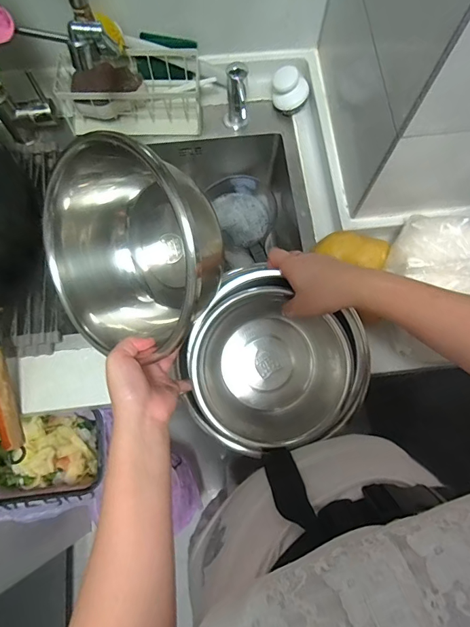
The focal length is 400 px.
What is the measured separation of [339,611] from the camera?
19.5 cm

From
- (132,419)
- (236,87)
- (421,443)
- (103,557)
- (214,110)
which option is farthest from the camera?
(421,443)

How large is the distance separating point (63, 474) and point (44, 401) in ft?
0.73

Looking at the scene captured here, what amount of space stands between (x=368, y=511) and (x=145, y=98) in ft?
2.19

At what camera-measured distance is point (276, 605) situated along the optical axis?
0.21 metres

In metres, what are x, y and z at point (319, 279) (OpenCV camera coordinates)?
(0.090, -0.036, 0.421)

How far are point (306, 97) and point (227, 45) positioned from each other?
196 millimetres

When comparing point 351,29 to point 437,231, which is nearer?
point 437,231

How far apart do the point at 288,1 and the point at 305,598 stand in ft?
2.77

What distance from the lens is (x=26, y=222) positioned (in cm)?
56.2

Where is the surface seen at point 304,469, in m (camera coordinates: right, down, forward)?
(0.067, 0.151, 0.385)

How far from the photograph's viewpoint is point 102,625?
30.2 cm

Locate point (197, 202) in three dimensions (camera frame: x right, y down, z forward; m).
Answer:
(-0.038, -0.113, 0.408)

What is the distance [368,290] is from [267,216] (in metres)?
0.50

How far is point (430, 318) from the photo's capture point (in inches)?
14.28

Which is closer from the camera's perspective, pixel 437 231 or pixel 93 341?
pixel 93 341

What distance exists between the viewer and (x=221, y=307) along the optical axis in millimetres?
481

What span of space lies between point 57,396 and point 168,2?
2.303ft

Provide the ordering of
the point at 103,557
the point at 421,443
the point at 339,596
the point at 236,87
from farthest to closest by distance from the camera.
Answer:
the point at 421,443
the point at 236,87
the point at 103,557
the point at 339,596

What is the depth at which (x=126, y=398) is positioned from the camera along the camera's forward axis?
0.39m

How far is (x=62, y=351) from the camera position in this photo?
2.000 ft

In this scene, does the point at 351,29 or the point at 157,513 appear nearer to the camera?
the point at 157,513

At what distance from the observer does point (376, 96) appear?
2.253 ft
